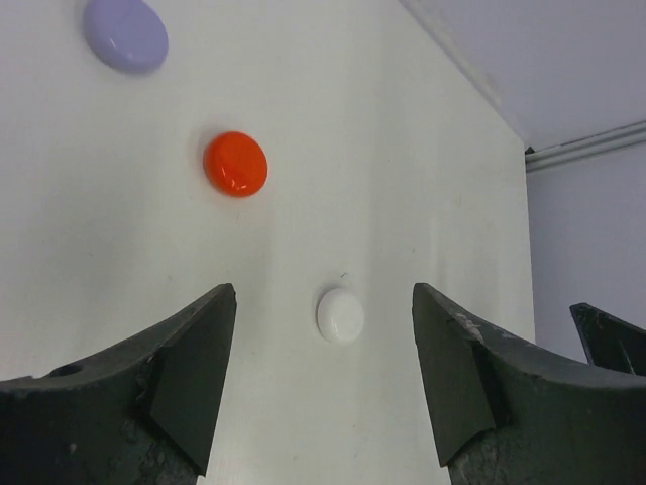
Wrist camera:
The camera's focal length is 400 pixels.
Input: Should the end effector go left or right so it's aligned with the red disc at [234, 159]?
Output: To line up with the red disc at [234, 159], the gripper must shift left.
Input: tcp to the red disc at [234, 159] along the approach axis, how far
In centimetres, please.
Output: Measured along the approach axis, the fingertips are short of the red disc at [234, 159] by 14.5 centimetres.
